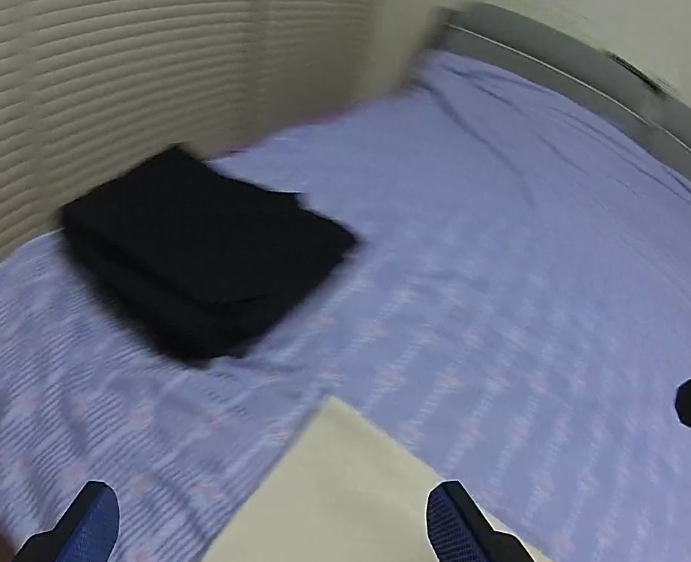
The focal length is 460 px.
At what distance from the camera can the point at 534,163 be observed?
1129mm

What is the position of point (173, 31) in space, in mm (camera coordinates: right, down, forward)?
(-473, -777, 1177)

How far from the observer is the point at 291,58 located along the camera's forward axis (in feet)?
5.74

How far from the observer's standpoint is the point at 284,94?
6.048 feet

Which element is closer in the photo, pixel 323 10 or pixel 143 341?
pixel 143 341

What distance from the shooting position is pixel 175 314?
0.43 m

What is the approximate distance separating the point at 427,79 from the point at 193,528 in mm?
1489

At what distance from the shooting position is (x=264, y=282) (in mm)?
486

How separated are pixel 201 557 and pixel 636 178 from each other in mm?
1604

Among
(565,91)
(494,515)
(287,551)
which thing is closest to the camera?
(287,551)

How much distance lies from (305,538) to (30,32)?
114.1cm

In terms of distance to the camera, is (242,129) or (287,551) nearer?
(287,551)

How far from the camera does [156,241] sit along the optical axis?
48.6cm

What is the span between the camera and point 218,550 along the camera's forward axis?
31.6 cm

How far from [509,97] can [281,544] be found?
1.51m

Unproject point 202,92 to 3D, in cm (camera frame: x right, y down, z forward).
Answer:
(-45.5, -65.9, 142.5)

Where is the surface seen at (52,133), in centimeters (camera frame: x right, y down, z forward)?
(-72.4, -41.9, 96.9)

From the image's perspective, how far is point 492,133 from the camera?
1.21m

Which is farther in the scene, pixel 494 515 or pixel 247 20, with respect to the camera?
pixel 247 20

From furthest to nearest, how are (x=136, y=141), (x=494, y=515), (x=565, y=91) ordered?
(x=565, y=91)
(x=136, y=141)
(x=494, y=515)

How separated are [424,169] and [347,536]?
73.6cm

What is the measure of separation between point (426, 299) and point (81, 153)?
40.70 inches

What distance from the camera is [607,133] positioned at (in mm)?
1404
